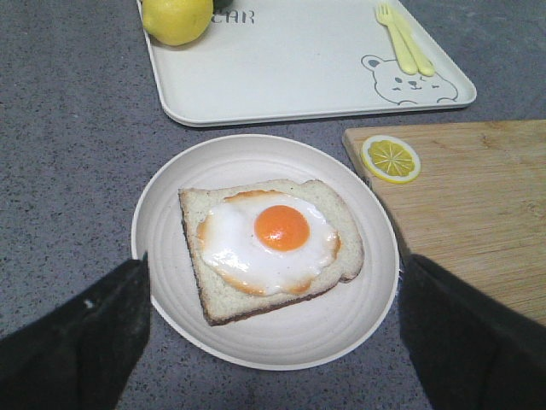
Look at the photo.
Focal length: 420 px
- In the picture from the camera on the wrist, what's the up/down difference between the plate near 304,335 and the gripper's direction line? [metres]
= down 0.127
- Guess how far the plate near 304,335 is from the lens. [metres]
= 0.293
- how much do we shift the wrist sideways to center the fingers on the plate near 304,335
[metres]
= right 0.023
